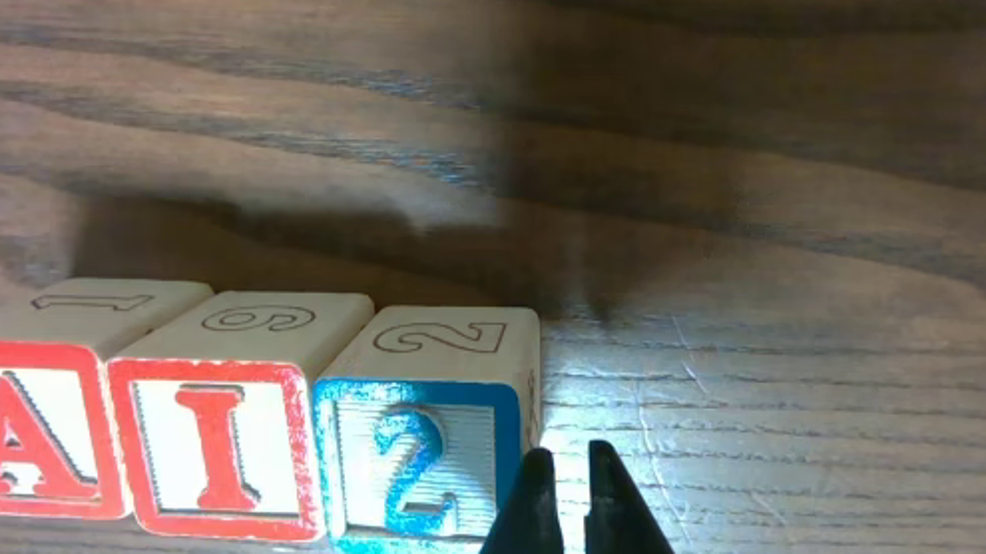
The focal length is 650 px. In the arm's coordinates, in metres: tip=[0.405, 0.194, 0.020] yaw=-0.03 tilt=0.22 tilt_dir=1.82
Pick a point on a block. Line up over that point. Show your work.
Block: pixel (16, 415)
Where the gripper would land: (562, 419)
Offset right in the image: about -0.077 m
Offset up in the image: about 0.012 m
Image right, in the arm's axes = (cos(yaw), sin(yaw)) = (cos(-0.03), sin(-0.03)) = (1.000, -0.030)
Image up, in the arm's axes = (-sin(yaw), cos(yaw)) = (0.030, 1.000)
Move = offset right * image right + offset up * image up = -0.077 * (1.000, -0.030) + 0.012 * (0.030, 1.000) = (-0.077, 0.014) m
New position = tip + move = (0.405, 0.194) + (-0.077, 0.014) = (0.328, 0.208) m
Distance to move = sqrt((-0.077)^2 + 0.014^2) = 0.078 m
Lined up before the move (within 0.02 m)? 0.078 >= 0.02, so no
